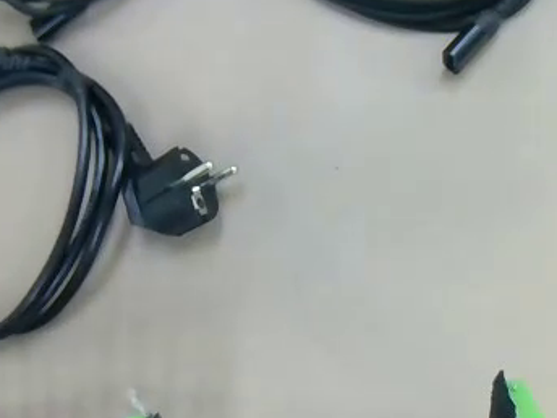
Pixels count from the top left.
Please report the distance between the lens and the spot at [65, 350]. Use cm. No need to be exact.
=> approximately 29 cm
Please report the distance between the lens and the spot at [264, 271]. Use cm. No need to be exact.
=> approximately 28 cm
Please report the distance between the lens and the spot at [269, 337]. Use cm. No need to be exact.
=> approximately 28 cm
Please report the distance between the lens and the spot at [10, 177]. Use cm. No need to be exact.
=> approximately 31 cm
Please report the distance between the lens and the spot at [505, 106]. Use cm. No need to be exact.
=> approximately 27 cm
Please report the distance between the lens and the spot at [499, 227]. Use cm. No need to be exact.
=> approximately 27 cm
